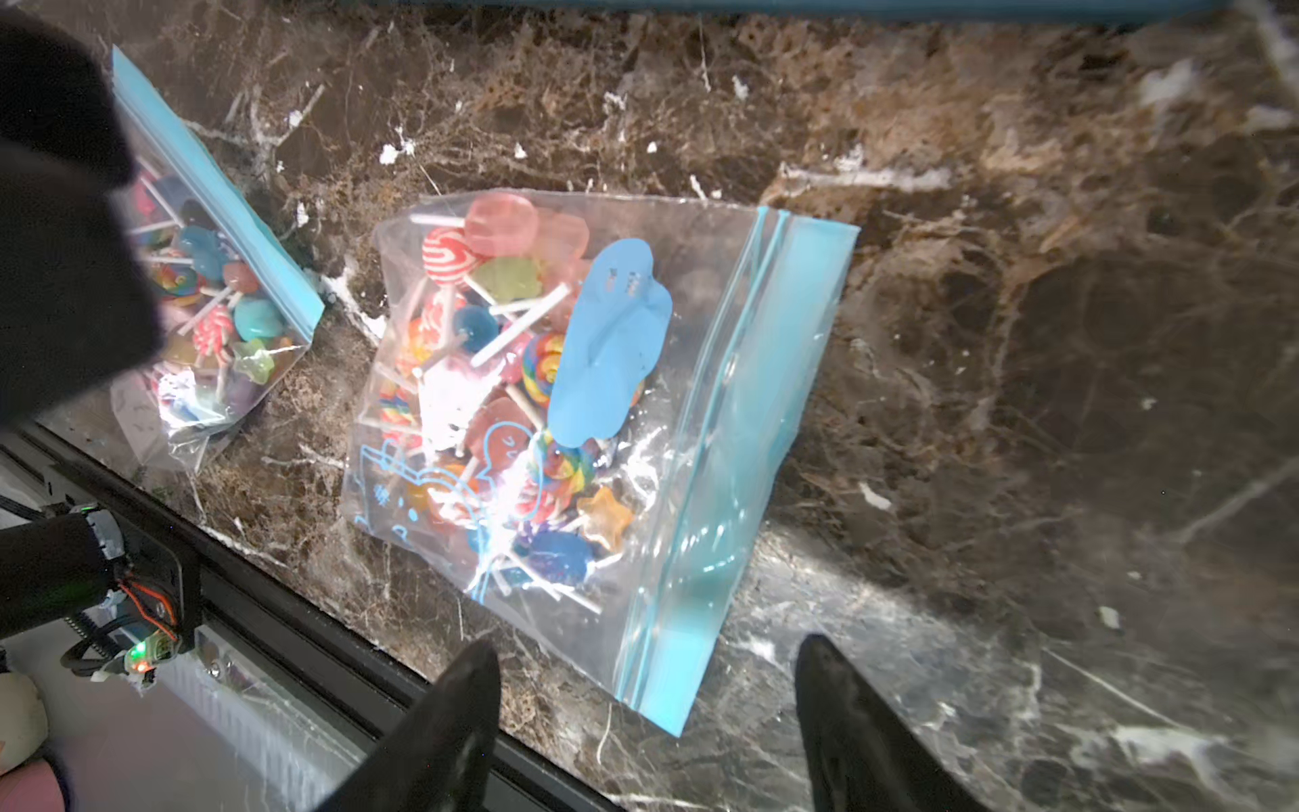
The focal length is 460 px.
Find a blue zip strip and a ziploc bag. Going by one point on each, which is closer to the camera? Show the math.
Blue zip strip: at (160, 125), depth ≈ 21.7 cm
Ziploc bag: at (570, 449), depth ≈ 13.2 cm
Comparison: 13.2 < 21.7
Closer to the camera: ziploc bag
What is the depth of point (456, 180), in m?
0.17
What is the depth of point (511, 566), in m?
0.15
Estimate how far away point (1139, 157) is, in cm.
9.9
